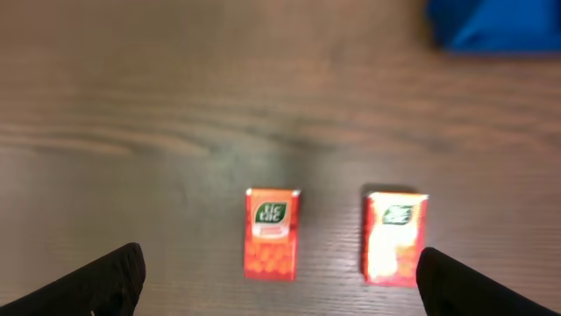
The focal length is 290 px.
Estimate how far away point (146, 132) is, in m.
0.21
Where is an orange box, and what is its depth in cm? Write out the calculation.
Position in the image: (272, 203)
Opposite edges: (269, 279), (273, 189)
Apparent size = sqrt((273 - 269)^2 + (279 - 189)^2) = 90 px
Actual size ≈ 6.3 cm
Depth = focal length * actual size / apparent size = 290 * 6.3 / 90 = 20.3 cm
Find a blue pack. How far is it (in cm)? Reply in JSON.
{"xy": [478, 25], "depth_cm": 17.4}
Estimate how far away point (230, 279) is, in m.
0.21
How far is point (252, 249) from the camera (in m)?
0.20
